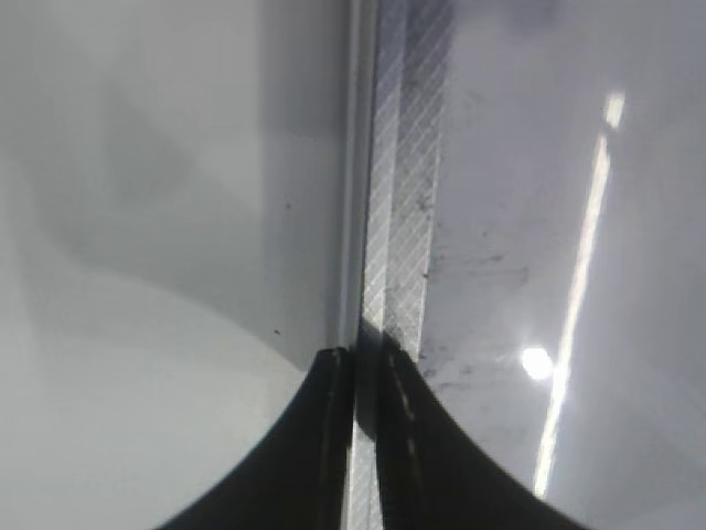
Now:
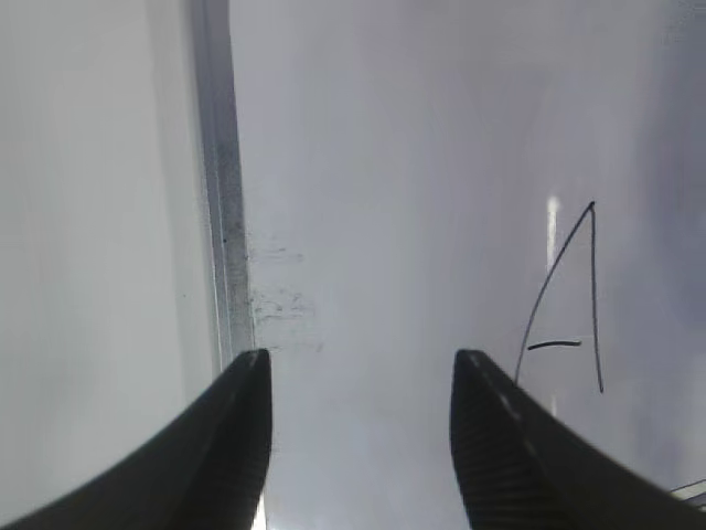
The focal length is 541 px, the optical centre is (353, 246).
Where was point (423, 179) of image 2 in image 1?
out of view
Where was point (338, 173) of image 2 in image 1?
[637, 77]
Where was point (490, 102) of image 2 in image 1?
out of view
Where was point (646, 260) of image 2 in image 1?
out of view
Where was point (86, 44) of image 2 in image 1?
out of view
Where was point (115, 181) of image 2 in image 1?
[149, 42]
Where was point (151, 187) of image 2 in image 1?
[235, 66]
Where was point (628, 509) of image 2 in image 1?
on the gripper
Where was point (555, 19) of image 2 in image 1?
out of view
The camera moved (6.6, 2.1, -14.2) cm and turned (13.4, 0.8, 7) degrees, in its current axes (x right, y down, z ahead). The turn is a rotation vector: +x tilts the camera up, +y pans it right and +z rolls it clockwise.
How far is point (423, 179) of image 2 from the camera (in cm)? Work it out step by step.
Match in image 1: out of view, so can't triangulate
Depth ≈ 28.8 cm
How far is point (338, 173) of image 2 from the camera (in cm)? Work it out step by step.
Match in image 1: (637, 77)
Lens distortion: small
With the camera's turn undone = (637, 77) rotated by (-13.4, -0.8, -7) degrees = (600, 179)
Parallax in x = 600 - 338 = 262 px
Pixels from centre = 600 - 353 = 247 px
Depth = (focal length × move right - pixels from centre × move ahead) / parallax = (541 × 6.6 - 247 × (-14.2)) / 262 = (3570.6 - (-3507.4)) / 262 = 7078 / 262 = 27.0 cm
